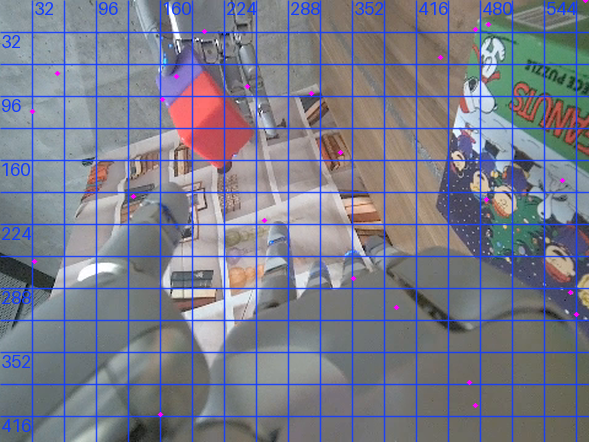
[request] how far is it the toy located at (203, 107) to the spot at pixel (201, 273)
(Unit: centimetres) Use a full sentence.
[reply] The distance of the toy located at (203, 107) from the spot at pixel (201, 273) is about 50.3 centimeters.
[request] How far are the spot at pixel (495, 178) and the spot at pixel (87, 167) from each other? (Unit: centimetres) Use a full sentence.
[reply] The spot at pixel (495, 178) and the spot at pixel (87, 167) sit about 125.9 centimeters from each other.
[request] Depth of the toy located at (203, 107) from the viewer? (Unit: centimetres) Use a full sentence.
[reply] Seen from the camera, the toy located at (203, 107) lies at a depth of 19.7 centimeters.
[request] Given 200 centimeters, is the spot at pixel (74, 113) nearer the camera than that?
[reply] Yes.
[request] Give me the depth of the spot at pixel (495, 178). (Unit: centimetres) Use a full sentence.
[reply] Seen from the camera, the spot at pixel (495, 178) lies at a depth of 19.1 centimeters.
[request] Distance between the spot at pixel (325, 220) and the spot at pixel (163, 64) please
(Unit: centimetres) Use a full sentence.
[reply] Going straight from the spot at pixel (325, 220) to the spot at pixel (163, 64) covers 50.3 centimeters.
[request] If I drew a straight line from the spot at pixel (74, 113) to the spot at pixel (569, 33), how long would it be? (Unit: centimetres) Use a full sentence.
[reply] The Euclidean distance from the spot at pixel (74, 113) to the spot at pixel (569, 33) measures 116.2 centimeters.
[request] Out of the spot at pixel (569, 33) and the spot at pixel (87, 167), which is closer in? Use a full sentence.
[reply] Between the spot at pixel (569, 33) and the spot at pixel (87, 167), the lens is nearest to the spot at pixel (569, 33).
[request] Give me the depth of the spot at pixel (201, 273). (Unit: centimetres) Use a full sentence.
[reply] The spot at pixel (201, 273) sits 63.9 centimeters from the camera.
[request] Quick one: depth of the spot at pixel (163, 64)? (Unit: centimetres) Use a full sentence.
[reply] From the look of it, the spot at pixel (163, 64) is 21.3 centimeters from the camera.
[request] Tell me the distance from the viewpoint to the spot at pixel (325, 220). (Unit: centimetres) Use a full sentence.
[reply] From the lens, the spot at pixel (325, 220) is about 67.1 centimeters away.
